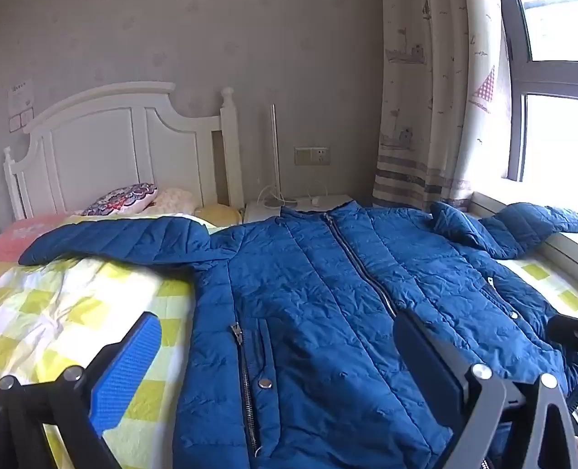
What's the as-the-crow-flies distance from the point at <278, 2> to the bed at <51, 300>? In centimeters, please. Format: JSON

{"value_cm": 140.6}

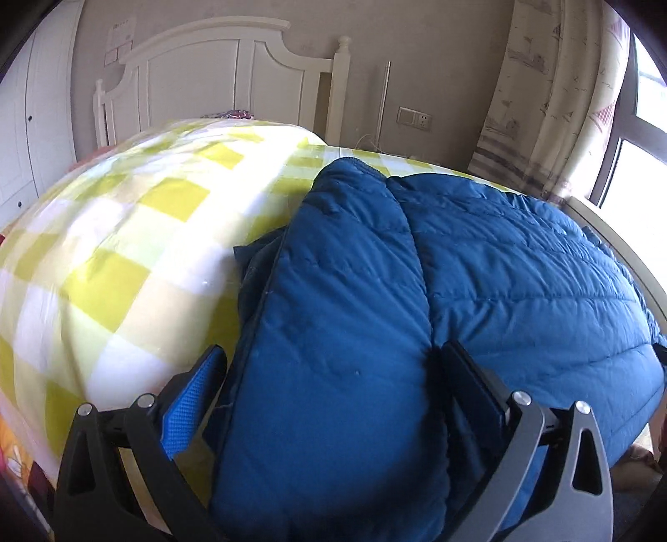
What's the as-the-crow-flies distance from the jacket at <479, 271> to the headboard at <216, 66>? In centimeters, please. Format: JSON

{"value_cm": 129.9}

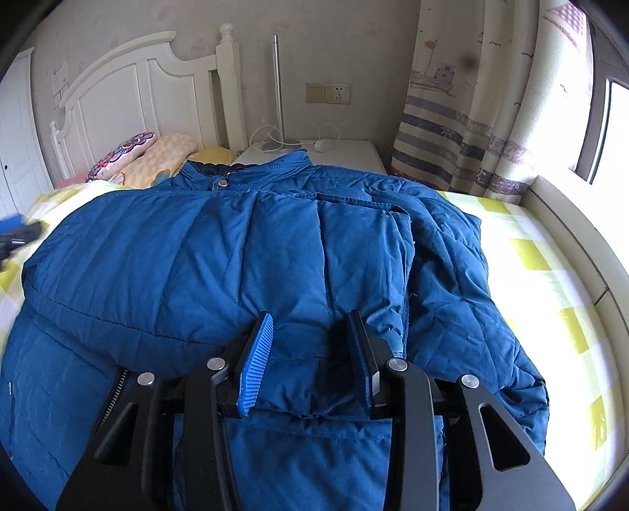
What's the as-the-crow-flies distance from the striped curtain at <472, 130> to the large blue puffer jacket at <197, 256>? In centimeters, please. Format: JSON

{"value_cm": 53.8}

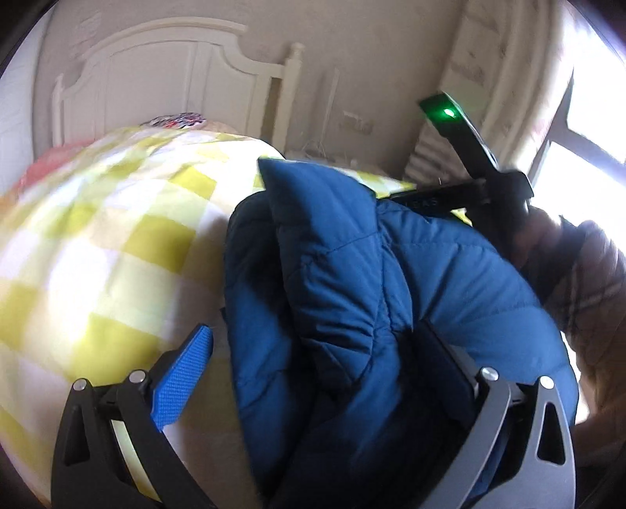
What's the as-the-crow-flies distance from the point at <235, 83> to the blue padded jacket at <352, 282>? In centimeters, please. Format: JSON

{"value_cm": 113.2}

